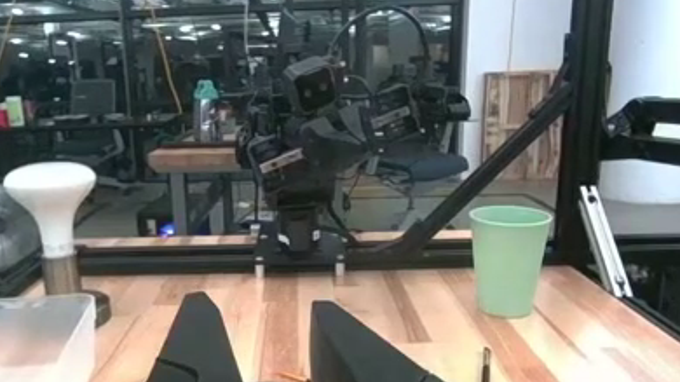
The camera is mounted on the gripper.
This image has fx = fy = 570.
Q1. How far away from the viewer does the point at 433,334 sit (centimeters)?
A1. 57.7 centimeters

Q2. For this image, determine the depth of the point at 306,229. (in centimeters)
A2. 75.1 centimeters

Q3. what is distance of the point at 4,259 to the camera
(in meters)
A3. 2.869 meters

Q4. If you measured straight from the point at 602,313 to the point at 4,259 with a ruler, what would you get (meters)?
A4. 3.086 meters

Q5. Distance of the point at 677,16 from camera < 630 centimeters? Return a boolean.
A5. True

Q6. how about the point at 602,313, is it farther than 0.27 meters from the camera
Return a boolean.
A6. True

